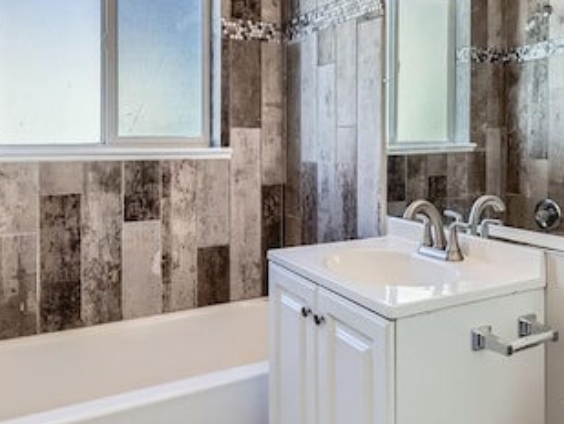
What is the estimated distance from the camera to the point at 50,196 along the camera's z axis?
93.0 inches

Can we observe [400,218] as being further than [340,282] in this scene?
Yes

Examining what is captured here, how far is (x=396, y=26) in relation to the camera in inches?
74.3

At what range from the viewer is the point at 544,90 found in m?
1.41

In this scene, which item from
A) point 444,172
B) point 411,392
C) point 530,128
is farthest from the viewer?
point 444,172

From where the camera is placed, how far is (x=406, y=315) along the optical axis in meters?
1.21

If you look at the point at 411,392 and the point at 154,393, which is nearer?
the point at 411,392

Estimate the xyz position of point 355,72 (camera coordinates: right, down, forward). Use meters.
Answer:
(0.31, -0.59, 2.12)

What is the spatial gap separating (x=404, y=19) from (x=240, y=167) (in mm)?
1185

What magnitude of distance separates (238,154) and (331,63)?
71cm

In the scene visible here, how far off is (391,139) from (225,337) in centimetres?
133

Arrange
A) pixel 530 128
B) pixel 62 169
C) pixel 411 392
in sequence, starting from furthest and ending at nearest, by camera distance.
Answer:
pixel 62 169 > pixel 530 128 > pixel 411 392

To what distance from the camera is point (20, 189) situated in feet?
7.59

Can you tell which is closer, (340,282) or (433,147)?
(340,282)

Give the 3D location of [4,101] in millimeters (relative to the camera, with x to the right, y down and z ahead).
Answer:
(-1219, -503, 2380)

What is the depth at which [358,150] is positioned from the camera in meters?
2.16

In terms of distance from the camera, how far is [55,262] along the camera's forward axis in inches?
94.8

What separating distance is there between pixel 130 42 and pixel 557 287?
215 cm

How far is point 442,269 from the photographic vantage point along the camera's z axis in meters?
1.60

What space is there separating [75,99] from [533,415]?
2236 mm

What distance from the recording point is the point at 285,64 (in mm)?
2712

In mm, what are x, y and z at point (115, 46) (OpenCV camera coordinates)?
(-795, -807, 2513)

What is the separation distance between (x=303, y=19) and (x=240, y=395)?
1.68m
